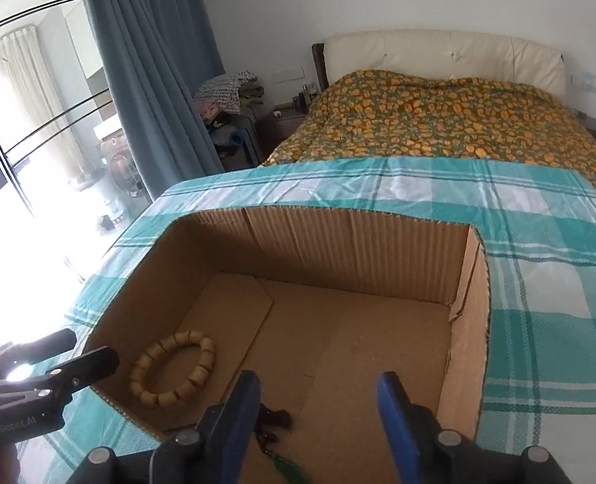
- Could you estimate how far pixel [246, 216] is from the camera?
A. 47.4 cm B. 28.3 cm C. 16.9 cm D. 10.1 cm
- B
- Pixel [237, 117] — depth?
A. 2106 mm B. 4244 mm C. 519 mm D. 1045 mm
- A
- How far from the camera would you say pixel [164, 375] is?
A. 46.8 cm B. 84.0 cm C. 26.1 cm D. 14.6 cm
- C
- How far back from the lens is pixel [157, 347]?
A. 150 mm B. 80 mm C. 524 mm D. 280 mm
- D
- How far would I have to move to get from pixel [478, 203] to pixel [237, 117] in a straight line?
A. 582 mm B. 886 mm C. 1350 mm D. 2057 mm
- D
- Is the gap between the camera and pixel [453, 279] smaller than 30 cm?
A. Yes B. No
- A
